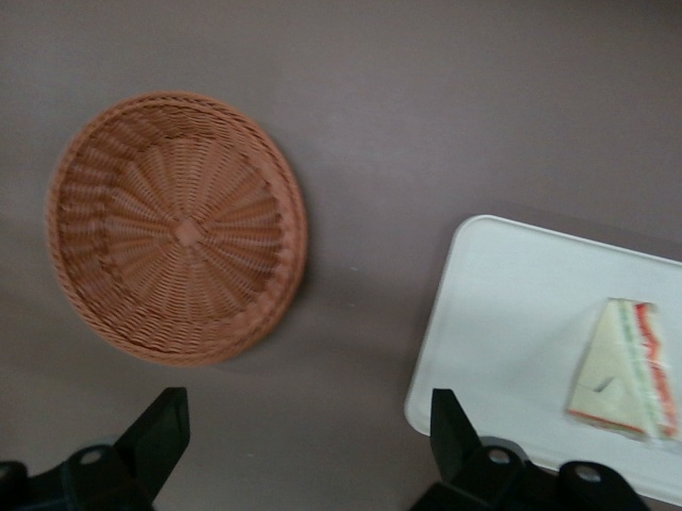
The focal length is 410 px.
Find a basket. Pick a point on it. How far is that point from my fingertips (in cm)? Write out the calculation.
Where the fingertips would meet: at (313, 393), depth ≈ 16.3 cm
Basket: at (178, 233), depth ≈ 47.5 cm
Ahead = object depth - fingertip depth = 47.5 - 16.3 = 31.2 cm
Right of the fingertips ≈ -17.8 cm
Down from the fingertips ≈ -8.4 cm
Straight-line distance = √(ahead² + right² + down²) = √(31.2² + (-17.8)² + (-8.4)²) = 36.9 cm
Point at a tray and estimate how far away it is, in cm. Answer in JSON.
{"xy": [524, 290], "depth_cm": 46.2}
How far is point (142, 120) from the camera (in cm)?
44.0
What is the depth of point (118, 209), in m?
0.484
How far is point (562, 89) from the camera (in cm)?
43.4
